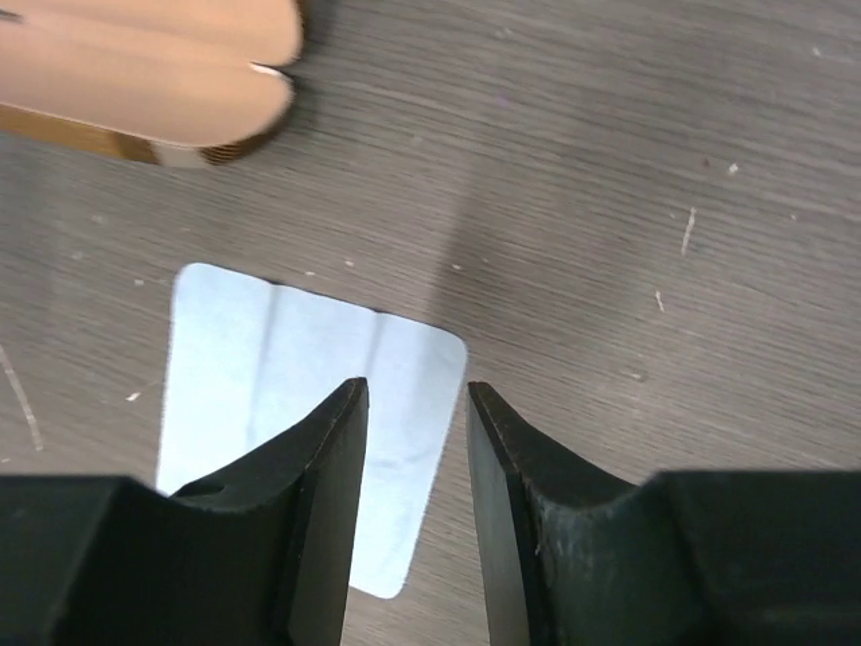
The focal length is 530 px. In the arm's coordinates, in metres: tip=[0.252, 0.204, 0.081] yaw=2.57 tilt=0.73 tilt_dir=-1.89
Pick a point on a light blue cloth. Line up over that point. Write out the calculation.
Light blue cloth: at (261, 350)
Spot straight below the gripper: (456, 343)
Error right in the picture ≈ -0.088 m
Error up in the picture ≈ -0.007 m
Picture right, in the arm's axes = (cos(yaw), sin(yaw)) = (cos(2.57), sin(2.57)) = (-0.841, 0.541)
Picture up, in the arm's axes = (-sin(yaw), cos(yaw)) = (-0.541, -0.841)
Move = error right × picture right + error up × picture up = -0.088 × (-0.841, 0.541) + (-0.007) × (-0.541, -0.841) = (0.078, -0.042) m
New position = tip + move = (0.252, 0.204) + (0.078, -0.042) = (0.330, 0.162) m
Length of the move = √(0.078² + (-0.042)²) = 0.089 m
Lined up before moving (within 0.02 m)? 0.089 ≥ 0.02, so no
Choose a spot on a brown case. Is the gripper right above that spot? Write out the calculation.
Brown case: at (156, 81)
Spot straight below the gripper: (456, 343)
Error right in the picture ≈ -0.126 m
Error up in the picture ≈ 0.109 m
Picture right, in the arm's axes = (cos(yaw), sin(yaw)) = (cos(2.57), sin(2.57)) = (-0.841, 0.541)
Picture up, in the arm's axes = (-sin(yaw), cos(yaw)) = (-0.541, -0.841)
Move = error right × picture right + error up × picture up = -0.126 × (-0.841, 0.541) + 0.109 × (-0.541, -0.841) = (0.047, -0.160) m
New position = tip + move = (0.252, 0.204) + (0.047, -0.160) = (0.299, 0.044) m
Length of the move = √(0.047² + (-0.160)²) = 0.167 m
Lined up (within 0.02 m)? 0.167 ≥ 0.02, so no
